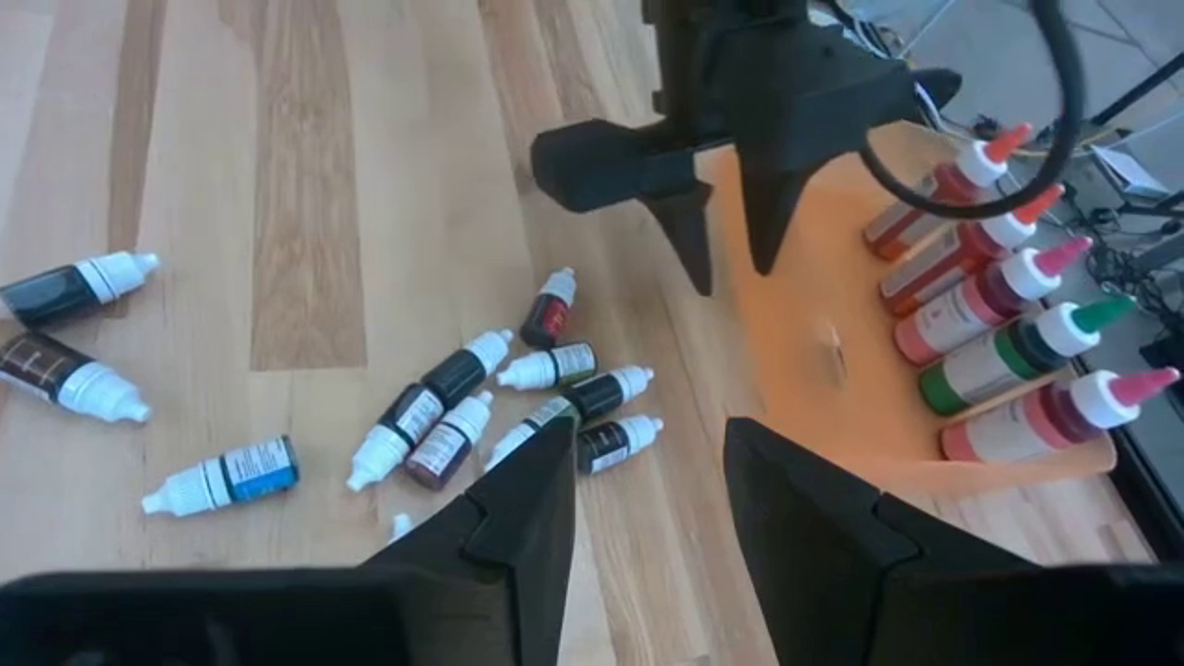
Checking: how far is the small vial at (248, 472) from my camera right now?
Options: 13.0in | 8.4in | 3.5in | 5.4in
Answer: 8.4in
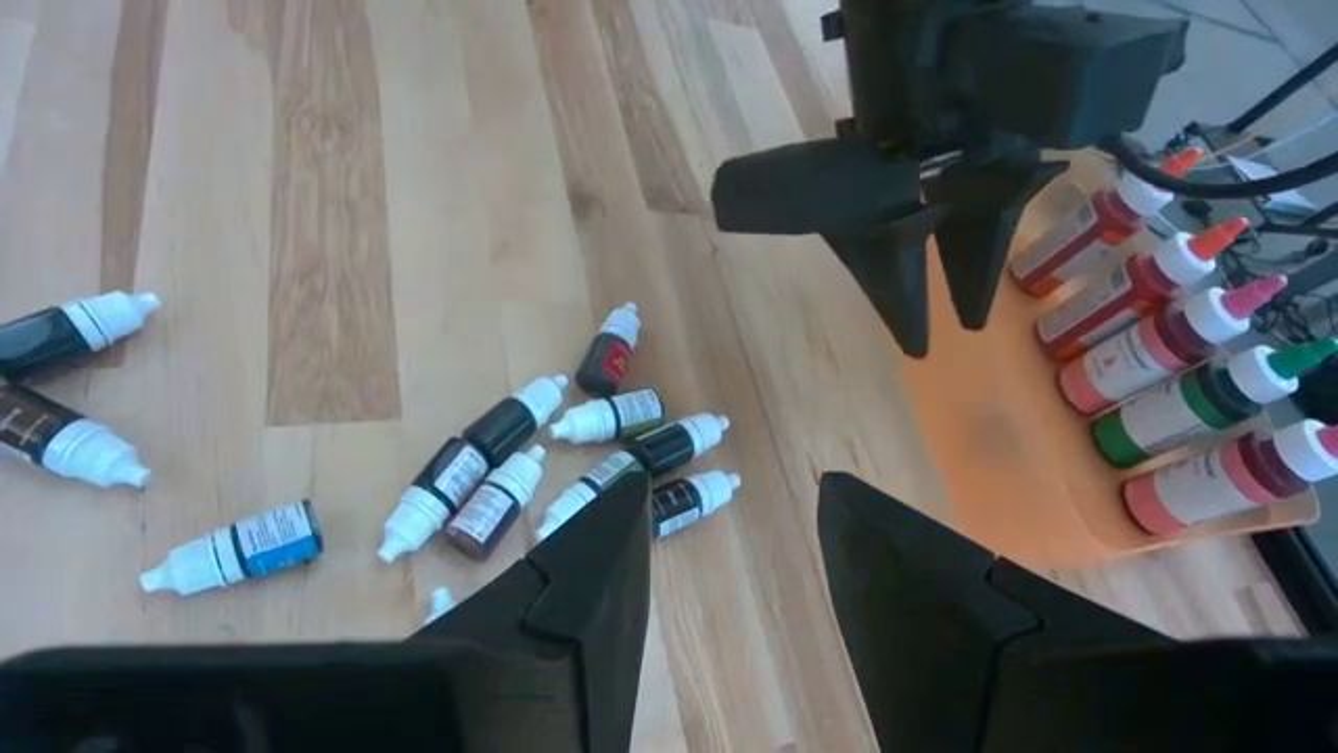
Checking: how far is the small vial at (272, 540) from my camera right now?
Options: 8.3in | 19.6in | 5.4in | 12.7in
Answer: 8.3in
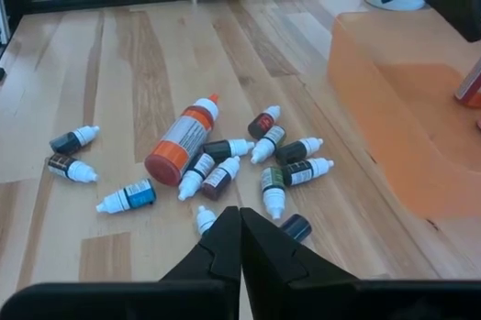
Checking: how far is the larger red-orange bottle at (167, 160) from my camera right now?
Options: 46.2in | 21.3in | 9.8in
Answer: 9.8in
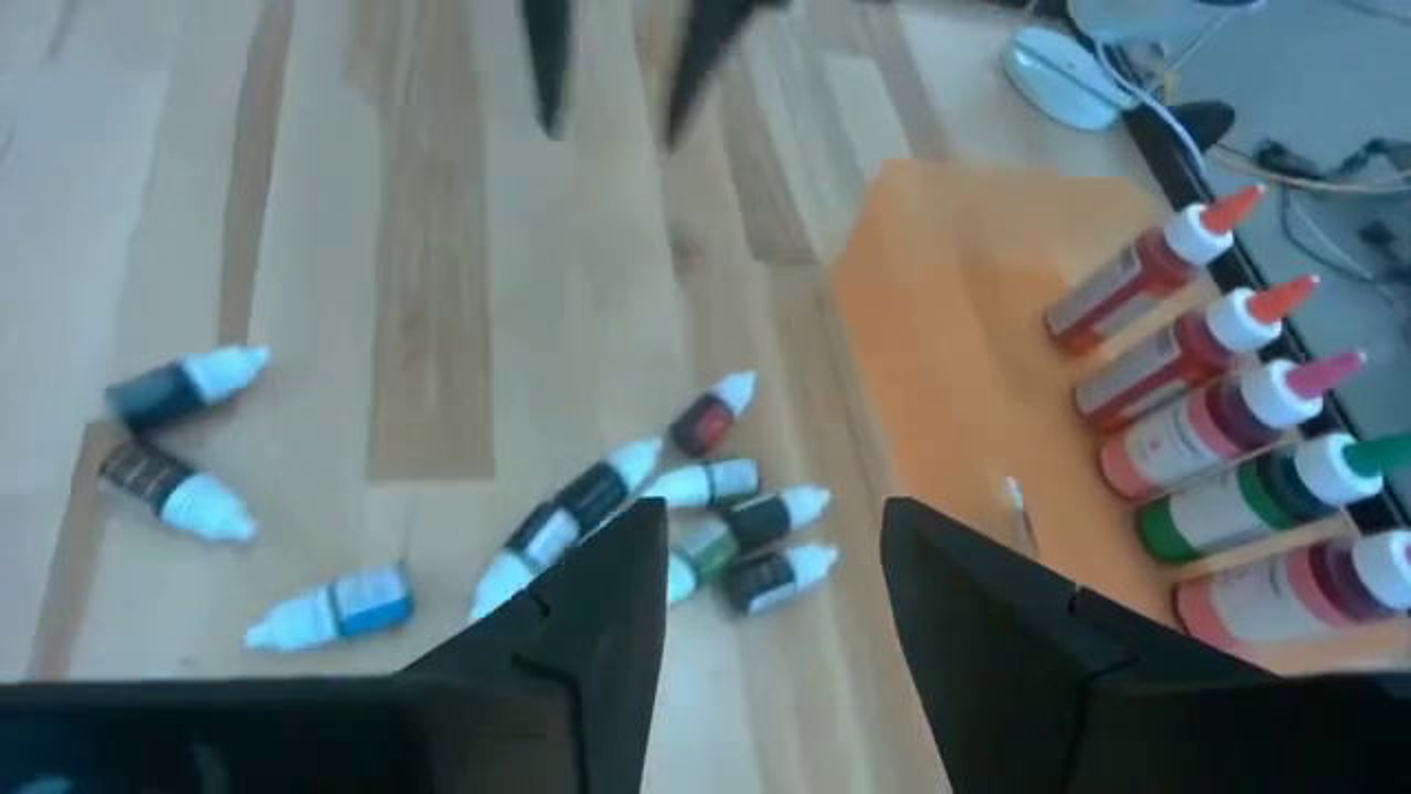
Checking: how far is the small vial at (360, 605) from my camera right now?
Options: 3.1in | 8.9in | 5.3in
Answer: 8.9in
